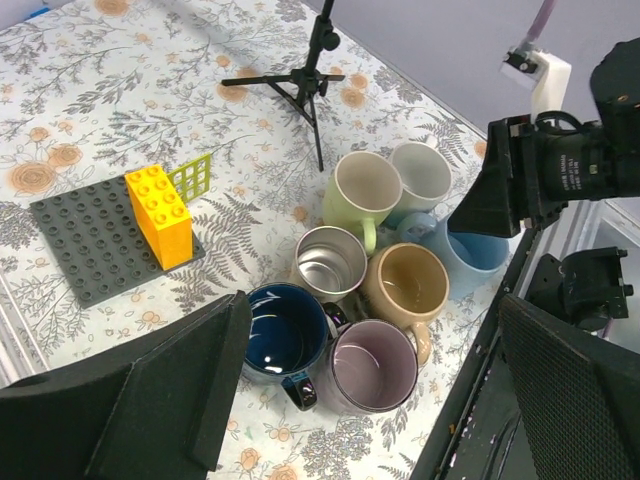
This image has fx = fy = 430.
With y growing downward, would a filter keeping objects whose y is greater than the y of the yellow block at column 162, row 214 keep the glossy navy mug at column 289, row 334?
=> yes
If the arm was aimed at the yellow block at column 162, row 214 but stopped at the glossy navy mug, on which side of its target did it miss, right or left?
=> right
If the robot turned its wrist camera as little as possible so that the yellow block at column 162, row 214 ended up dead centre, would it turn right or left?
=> left
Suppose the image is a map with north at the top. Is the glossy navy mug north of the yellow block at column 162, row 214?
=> no
